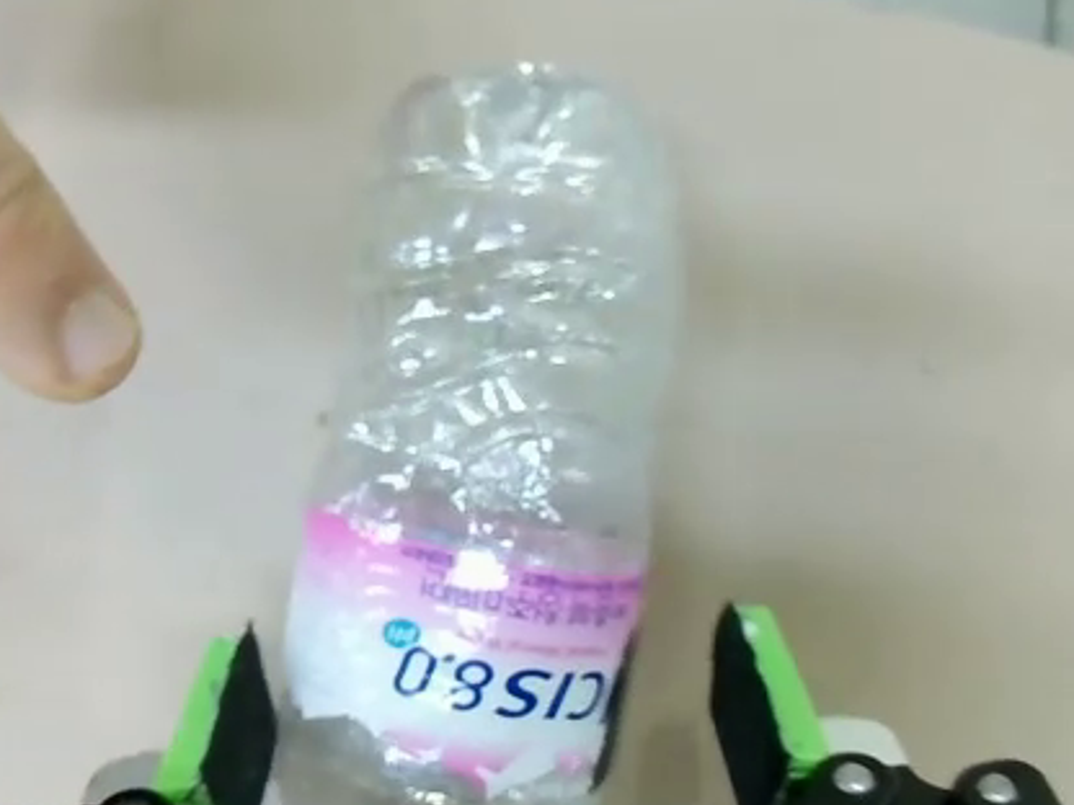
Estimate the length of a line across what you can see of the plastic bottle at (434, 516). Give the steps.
Actual span ≈ 5.1 cm
Edges: (311, 493), (645, 557)
Span in pixels = √((645 − 311)² + (557 − 493)²) = 340 px
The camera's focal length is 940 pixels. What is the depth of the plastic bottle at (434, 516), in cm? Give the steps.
Depth = focal length × actual span ÷ span in pixels = 940 × 5.1 ÷ 340 = 14.1 cm
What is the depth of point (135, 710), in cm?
18.6
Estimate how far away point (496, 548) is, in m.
0.126
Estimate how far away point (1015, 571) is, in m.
0.162
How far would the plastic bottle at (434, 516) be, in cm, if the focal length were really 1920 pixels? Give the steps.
Depth = focal length × actual span ÷ span in pixels = 1920 × 5.1 ÷ 340 = 28.8 cm
